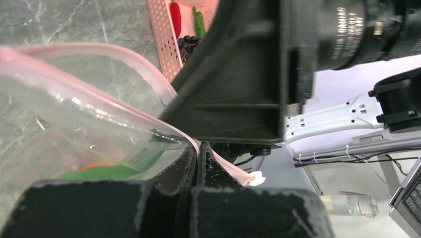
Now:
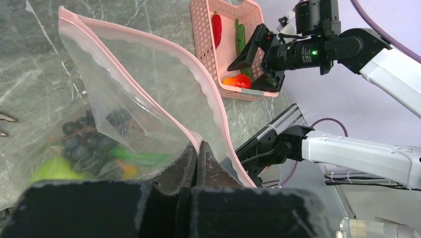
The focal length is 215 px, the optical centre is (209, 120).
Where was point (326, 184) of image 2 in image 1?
[295, 166]
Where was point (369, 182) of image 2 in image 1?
[332, 159]
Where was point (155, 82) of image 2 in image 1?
[112, 78]
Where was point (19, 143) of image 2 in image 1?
out of view
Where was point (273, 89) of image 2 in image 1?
hidden
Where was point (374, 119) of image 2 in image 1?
[333, 101]
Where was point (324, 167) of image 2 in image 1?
[292, 150]
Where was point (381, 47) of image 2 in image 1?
moved
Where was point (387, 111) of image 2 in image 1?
[344, 92]
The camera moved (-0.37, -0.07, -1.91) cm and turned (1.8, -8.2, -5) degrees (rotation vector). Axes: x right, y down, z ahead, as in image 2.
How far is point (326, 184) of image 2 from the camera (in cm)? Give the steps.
Match in image 1: (295, 166)
Lens distortion: small
Without the rotation = (295, 166) rotated by (-1.8, 8.2, 5) degrees = (329, 186)
Disparity in x = 329 - 326 = 3 px, too small to triangulate
Depth ~ 76.9 cm
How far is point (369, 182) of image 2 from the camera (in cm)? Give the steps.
Match in image 1: (332, 159)
Lens distortion: small
Without the rotation = (332, 159) rotated by (-1.8, 8.2, 5) degrees = (373, 183)
Disparity in x = 373 - 369 = 4 px, too small to triangulate
Depth ~ 66.9 cm
